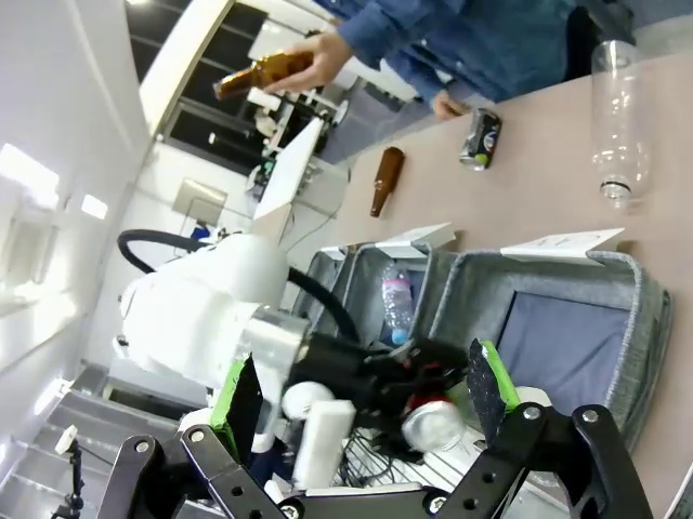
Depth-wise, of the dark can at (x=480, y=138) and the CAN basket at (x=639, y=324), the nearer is the CAN basket.
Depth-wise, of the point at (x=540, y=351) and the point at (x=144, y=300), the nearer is the point at (x=144, y=300).
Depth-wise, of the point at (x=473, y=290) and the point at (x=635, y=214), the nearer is the point at (x=635, y=214).
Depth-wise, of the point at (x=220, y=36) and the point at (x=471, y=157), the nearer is the point at (x=471, y=157).
